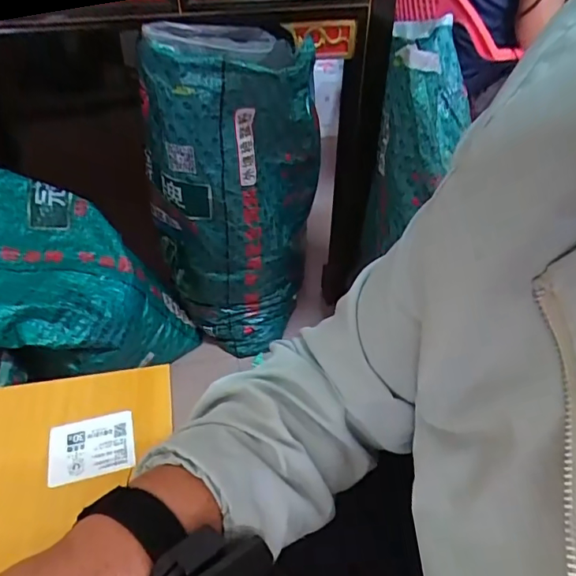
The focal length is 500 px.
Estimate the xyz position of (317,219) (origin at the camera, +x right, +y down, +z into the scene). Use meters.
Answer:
(0.071, -0.164, 1.210)

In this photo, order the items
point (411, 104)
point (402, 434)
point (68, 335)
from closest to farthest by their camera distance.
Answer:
1. point (402, 434)
2. point (411, 104)
3. point (68, 335)

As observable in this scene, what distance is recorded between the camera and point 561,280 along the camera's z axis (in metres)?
0.187

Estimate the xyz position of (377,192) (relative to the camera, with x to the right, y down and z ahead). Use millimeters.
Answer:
(143, -152, 806)

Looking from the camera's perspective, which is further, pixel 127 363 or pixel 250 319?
pixel 250 319

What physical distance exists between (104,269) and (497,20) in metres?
0.909

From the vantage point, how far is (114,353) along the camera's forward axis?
881 mm

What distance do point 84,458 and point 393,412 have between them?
0.225 m

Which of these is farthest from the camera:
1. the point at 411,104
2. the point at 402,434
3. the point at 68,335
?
the point at 68,335

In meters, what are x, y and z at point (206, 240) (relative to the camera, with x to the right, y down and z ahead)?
(-0.145, -0.085, 0.895)

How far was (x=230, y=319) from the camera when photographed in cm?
104.4

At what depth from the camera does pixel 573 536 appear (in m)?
0.167

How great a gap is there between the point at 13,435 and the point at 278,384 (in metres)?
0.222

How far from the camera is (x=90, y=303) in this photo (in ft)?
2.758

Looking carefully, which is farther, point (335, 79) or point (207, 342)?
point (335, 79)

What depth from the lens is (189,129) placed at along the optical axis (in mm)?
720

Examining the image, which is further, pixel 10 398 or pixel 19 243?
pixel 19 243

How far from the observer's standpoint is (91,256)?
89.6 centimetres

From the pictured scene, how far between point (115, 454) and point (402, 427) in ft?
0.682

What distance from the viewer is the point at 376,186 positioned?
0.827 meters

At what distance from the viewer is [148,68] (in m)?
0.675

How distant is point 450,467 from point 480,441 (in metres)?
0.027

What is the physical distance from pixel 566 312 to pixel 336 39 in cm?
71.8
